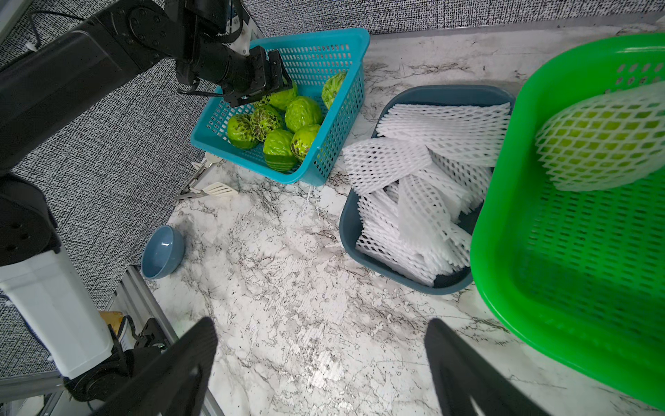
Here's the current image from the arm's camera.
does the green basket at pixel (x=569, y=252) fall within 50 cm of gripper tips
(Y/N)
Y
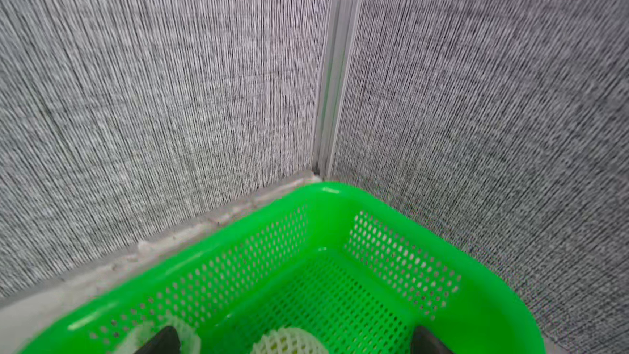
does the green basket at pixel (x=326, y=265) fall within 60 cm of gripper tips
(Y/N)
Y
